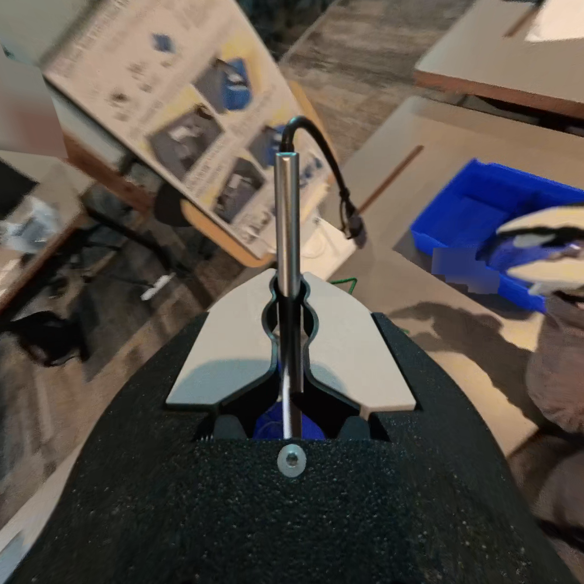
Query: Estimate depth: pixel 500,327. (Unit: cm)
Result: 51.1
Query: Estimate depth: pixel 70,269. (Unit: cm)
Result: 263.3
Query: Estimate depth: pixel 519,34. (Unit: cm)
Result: 63.2
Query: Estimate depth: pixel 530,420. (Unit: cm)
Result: 45.1
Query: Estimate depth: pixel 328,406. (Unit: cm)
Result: 6.9
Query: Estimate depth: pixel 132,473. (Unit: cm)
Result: 4.9
